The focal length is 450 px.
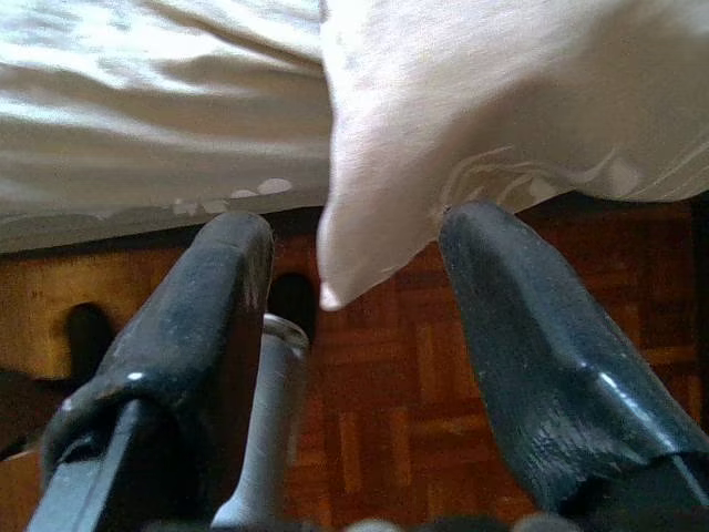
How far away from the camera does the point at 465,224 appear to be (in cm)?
8.9

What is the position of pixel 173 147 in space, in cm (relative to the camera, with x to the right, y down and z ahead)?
(-8.9, -5.5, 21.9)

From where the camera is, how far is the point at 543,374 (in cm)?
6.0

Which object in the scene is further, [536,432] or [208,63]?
[208,63]

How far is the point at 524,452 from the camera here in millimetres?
65

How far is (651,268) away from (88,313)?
93.9 centimetres

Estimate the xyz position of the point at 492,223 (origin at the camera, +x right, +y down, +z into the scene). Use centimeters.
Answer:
(2.6, -0.7, 8.3)

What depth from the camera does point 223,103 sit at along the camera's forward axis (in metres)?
0.204

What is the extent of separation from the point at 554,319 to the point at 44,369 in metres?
0.834

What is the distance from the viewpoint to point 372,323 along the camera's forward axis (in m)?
0.711

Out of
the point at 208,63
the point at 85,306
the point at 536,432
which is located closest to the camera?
the point at 536,432

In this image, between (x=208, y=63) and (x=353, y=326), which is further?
(x=353, y=326)

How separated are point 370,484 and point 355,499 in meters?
0.037

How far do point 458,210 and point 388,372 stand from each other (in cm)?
66.1

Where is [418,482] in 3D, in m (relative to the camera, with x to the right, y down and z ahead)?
(0.107, 0.376, 0.759)

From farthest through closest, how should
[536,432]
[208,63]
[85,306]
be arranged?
1. [85,306]
2. [208,63]
3. [536,432]

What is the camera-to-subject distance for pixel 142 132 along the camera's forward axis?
21.1cm

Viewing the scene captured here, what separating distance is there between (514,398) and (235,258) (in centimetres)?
4.8

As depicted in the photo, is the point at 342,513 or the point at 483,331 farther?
the point at 342,513

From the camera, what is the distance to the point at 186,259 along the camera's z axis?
0.235 ft

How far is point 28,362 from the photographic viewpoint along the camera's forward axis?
2.281 ft

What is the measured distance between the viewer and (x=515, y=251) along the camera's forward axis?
0.073 metres

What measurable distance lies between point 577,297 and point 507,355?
0.013m
